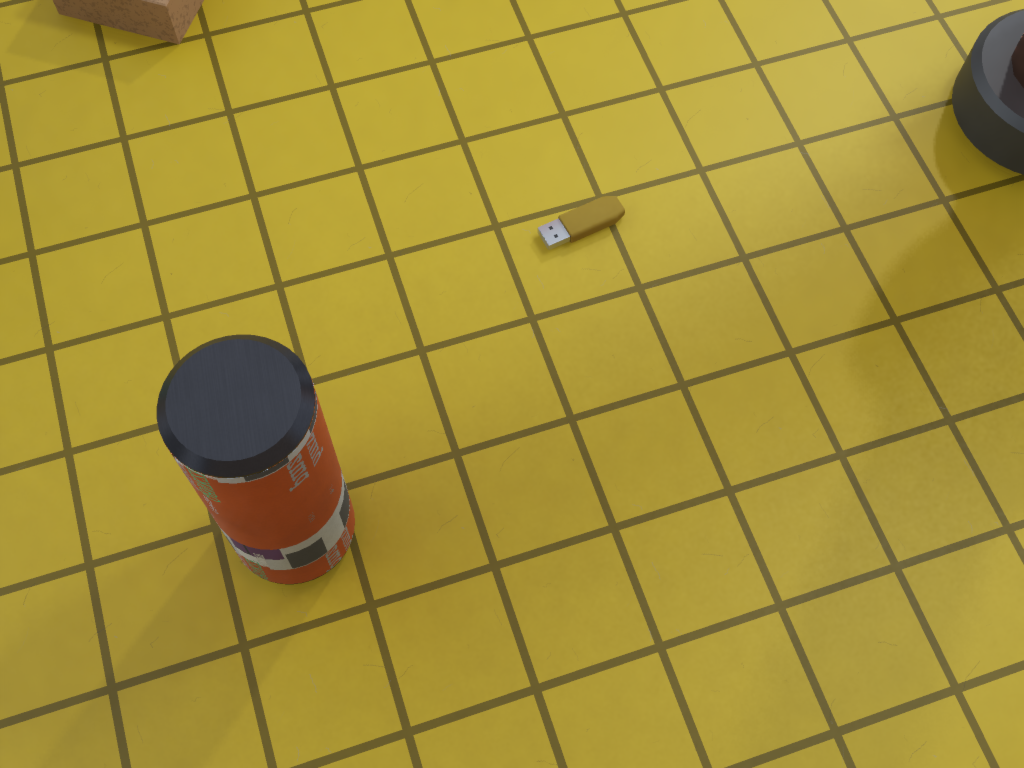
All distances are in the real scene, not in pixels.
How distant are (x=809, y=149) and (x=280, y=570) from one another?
34.2 cm

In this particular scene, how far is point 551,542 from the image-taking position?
0.508 m

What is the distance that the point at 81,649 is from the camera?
0.484m

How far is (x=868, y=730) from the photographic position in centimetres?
47.5

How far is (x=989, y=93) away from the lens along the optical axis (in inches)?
22.70

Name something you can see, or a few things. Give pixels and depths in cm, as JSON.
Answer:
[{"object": "plug", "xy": [582, 221], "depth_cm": 57.1}]

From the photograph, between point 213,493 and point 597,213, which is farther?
point 597,213

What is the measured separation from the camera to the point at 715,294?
1.847ft

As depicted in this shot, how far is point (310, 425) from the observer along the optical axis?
39.0 cm

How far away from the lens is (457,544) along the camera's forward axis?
507 millimetres

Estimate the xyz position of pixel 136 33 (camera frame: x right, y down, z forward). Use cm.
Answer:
(-20.3, -18.9, 62.8)

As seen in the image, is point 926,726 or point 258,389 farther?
point 926,726

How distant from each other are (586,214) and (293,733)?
27.7 cm

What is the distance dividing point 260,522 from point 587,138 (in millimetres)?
285

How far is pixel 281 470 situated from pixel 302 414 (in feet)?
0.067

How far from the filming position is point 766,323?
1.826 ft

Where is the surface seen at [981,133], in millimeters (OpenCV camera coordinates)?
(238, -127, 590)

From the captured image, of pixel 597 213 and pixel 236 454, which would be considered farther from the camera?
pixel 597 213
